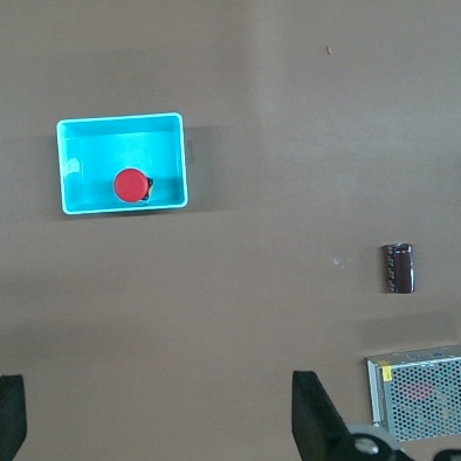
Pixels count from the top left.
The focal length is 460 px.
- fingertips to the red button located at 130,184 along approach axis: 14 inches
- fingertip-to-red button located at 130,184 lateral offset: left by 2 inches
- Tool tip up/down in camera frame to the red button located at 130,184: up
